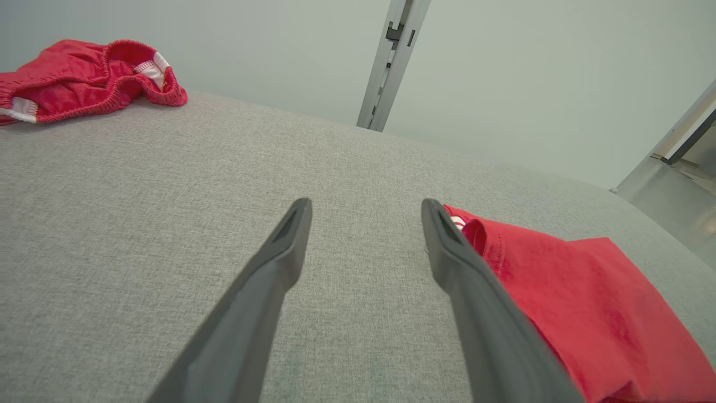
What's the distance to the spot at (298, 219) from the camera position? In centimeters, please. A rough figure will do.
9 centimeters, roughly.
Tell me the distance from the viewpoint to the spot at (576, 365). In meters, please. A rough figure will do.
I'd say 0.15 meters.
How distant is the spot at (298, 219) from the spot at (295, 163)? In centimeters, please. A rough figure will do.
Close to 20 centimeters.
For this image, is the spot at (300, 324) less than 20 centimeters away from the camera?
yes
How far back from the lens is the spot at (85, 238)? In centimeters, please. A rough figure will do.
That's 17 centimeters.
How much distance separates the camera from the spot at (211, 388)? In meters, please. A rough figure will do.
Somewhere near 0.05 meters.
